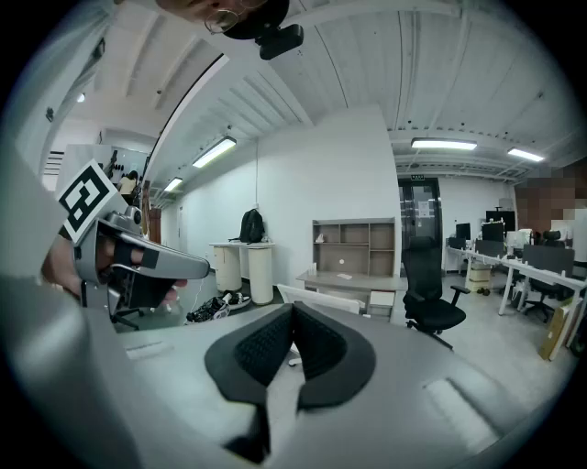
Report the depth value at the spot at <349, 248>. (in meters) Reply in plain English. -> That's 1.52 m.
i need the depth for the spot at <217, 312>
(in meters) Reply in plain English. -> 1.15 m from the camera.
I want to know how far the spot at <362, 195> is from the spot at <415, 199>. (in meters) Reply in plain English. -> ~3.03 m
